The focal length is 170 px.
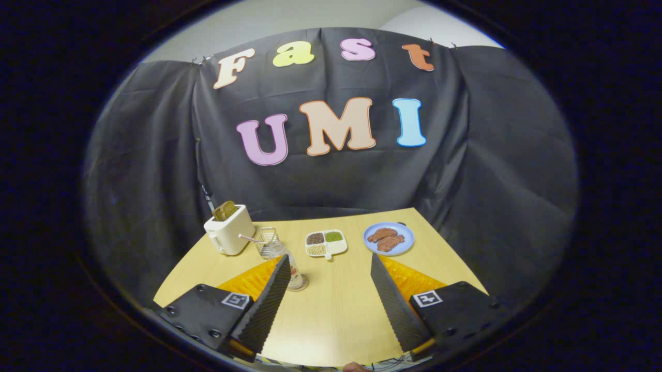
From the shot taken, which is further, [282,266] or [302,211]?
[302,211]

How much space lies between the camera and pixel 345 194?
0.912 metres

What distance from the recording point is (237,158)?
0.842 meters

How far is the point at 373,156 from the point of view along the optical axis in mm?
818

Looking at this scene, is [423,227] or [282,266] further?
[423,227]

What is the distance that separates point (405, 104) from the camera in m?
0.690

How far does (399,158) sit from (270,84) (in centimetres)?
80.9

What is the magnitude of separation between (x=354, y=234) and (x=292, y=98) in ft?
2.583

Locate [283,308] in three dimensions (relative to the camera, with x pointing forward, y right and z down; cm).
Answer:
(33.3, -13.7, 35.3)

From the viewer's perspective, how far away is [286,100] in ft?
2.299

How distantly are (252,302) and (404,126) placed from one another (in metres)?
0.899

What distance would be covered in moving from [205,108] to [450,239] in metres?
1.841

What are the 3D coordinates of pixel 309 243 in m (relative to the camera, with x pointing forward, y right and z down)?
(0.621, -0.099, 0.226)

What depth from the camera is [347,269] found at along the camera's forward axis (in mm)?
484

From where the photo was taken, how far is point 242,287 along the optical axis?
0.080m

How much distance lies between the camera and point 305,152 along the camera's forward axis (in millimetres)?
821

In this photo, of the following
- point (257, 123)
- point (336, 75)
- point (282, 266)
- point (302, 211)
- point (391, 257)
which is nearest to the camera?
point (282, 266)

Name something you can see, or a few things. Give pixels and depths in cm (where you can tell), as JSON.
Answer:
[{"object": "toaster", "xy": [229, 235], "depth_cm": 54.4}, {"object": "wire basket", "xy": [267, 242]}, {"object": "small round coaster", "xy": [302, 287], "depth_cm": 41.2}, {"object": "worktop", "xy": [336, 309], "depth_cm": 33.3}]
